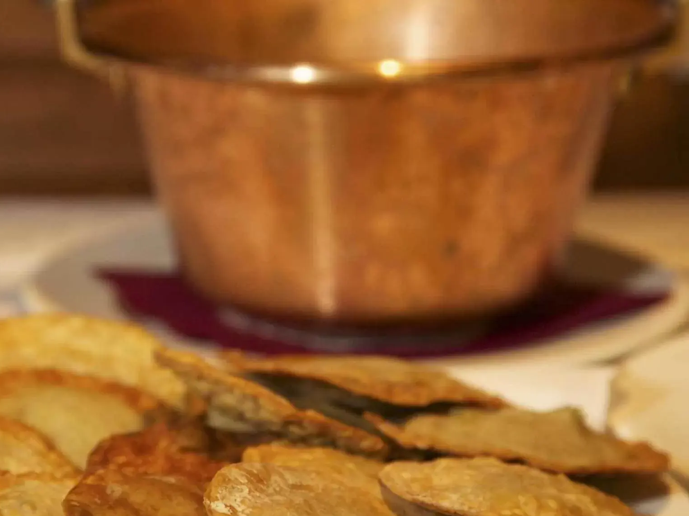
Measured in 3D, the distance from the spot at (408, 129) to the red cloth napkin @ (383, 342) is 94 millimeters.
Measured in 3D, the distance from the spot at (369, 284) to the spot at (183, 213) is 80 millimeters.
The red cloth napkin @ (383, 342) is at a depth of 620 millimeters.
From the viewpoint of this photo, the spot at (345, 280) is 596 millimeters away.
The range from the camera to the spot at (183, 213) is 626 millimeters.
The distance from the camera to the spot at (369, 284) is 595 millimeters.
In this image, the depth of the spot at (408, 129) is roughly 560 millimeters.
